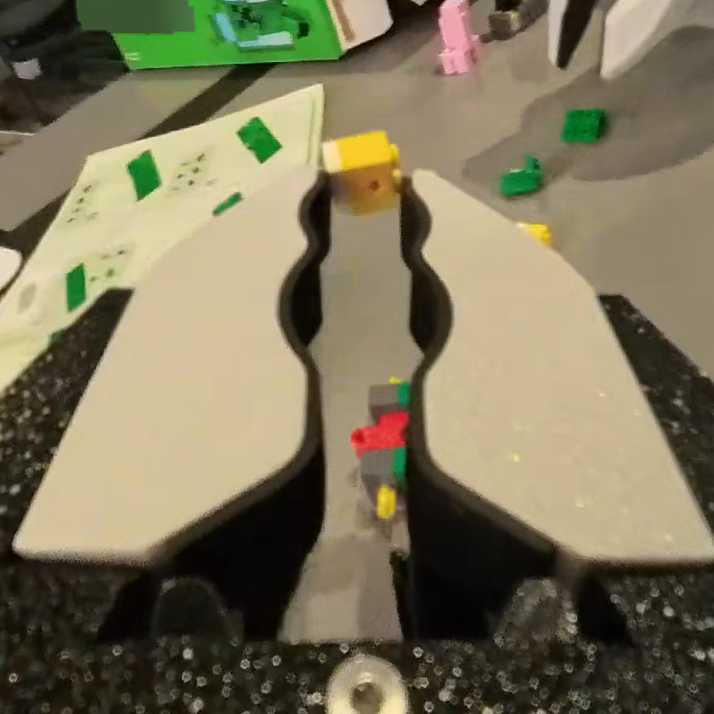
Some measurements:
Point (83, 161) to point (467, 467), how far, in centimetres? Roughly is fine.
49

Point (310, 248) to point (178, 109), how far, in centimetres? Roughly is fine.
45

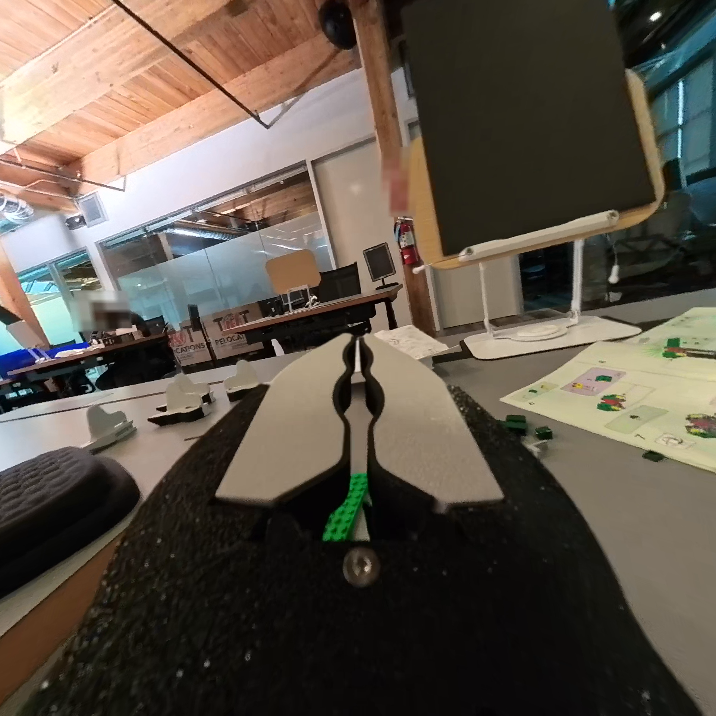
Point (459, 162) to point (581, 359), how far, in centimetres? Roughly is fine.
36

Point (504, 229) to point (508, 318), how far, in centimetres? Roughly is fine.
357

